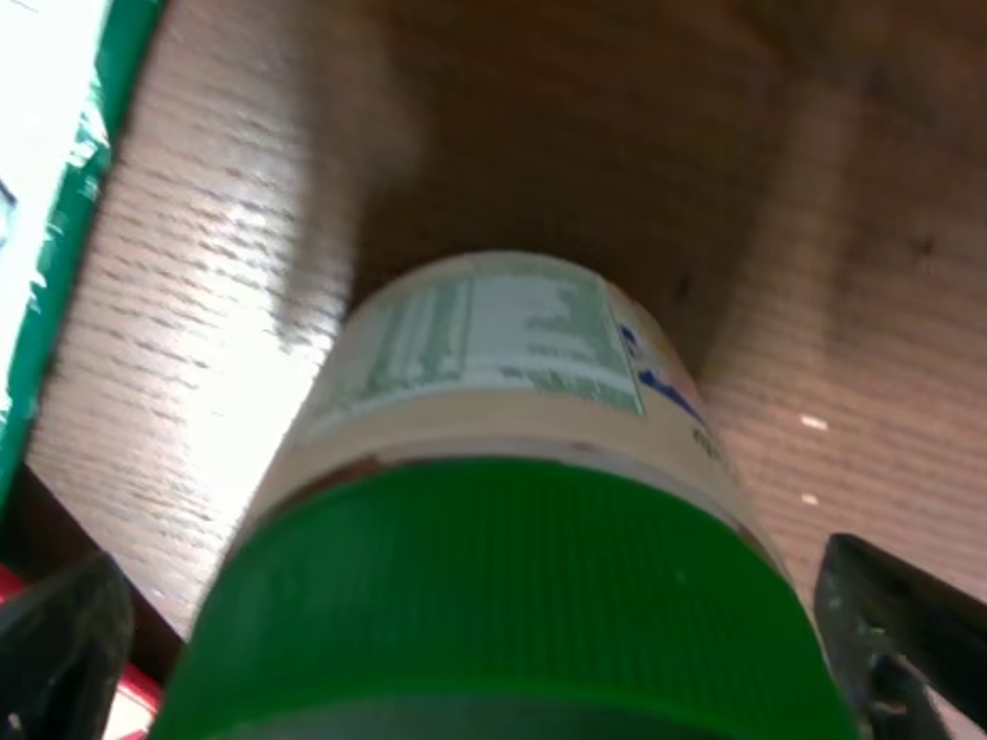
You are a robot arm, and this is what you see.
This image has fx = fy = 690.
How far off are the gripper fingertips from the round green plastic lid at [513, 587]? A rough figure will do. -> Close to 2 inches.
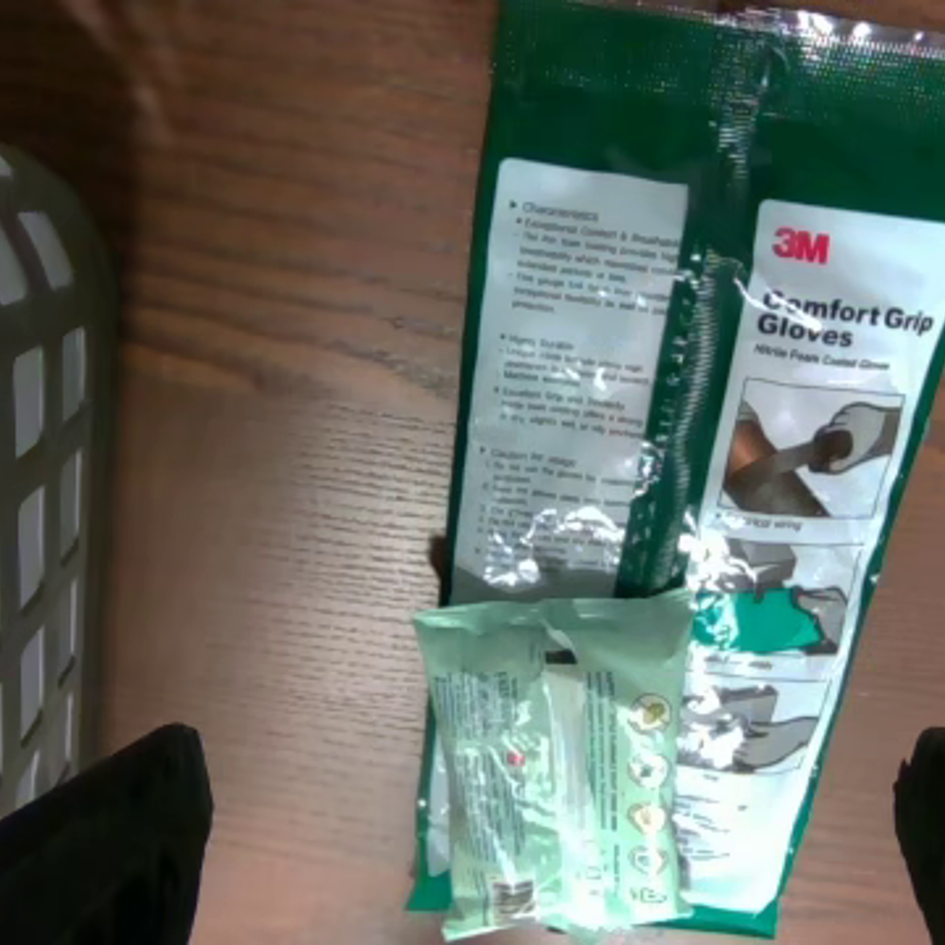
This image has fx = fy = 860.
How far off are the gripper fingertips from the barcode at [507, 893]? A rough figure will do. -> Close to 8 inches.
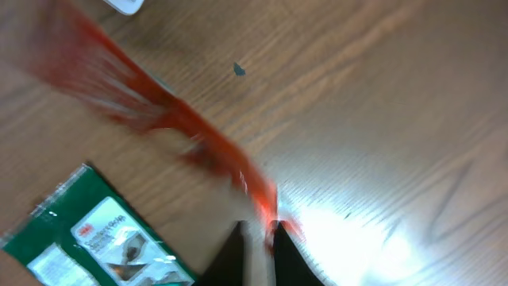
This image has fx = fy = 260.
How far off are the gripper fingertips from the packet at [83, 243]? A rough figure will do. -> Close to 11 inches.
